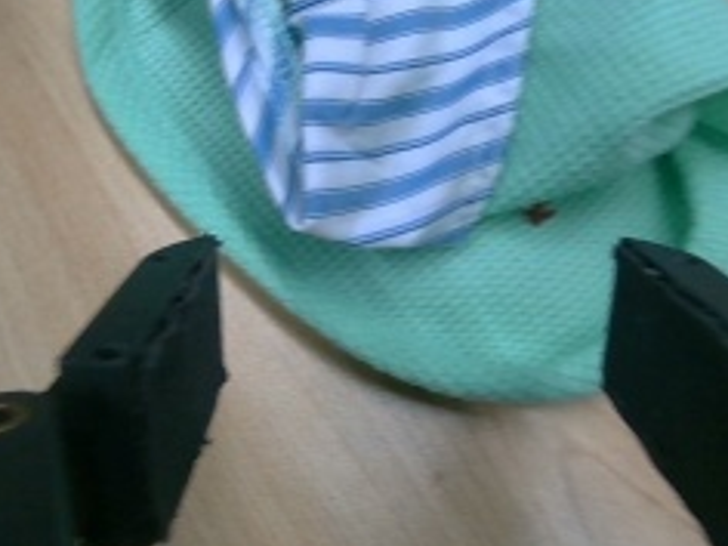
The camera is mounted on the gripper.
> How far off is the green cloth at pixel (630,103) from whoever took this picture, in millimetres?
Approximately 130 mm.
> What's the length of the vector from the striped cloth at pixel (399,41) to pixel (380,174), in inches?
Approximately 1.0 in.
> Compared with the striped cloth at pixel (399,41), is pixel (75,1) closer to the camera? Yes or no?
No.
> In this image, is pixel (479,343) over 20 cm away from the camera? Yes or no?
No.
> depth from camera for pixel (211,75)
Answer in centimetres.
Approximately 15.3 cm.
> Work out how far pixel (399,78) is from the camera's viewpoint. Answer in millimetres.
Approximately 124 mm.
